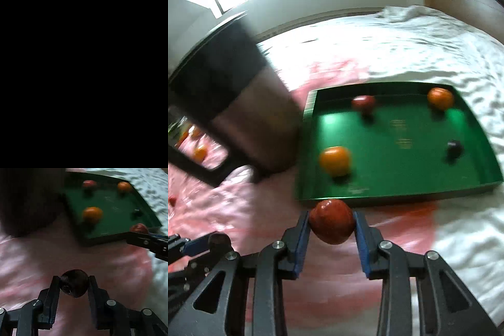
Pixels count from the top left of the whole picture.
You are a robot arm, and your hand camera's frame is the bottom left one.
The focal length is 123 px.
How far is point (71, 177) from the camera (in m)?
0.31
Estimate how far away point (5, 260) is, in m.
0.17
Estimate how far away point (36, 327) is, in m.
0.06
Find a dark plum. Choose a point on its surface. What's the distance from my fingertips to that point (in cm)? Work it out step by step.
Where the fingertips would meet: at (72, 279), depth: about 13.1 cm
Dark plum: at (74, 286), depth: about 10.4 cm
Ahead = object depth - fingertip depth = 10.4 - 13.1 = -2.7 cm
Right of the fingertips: about 0.2 cm
Down from the fingertips: about -0.1 cm
Distance = sqrt(ahead^2 + right^2 + down^2) = sqrt((-2.7)^2 + 0.2^2 + (-0.1)^2) = 2.7 cm
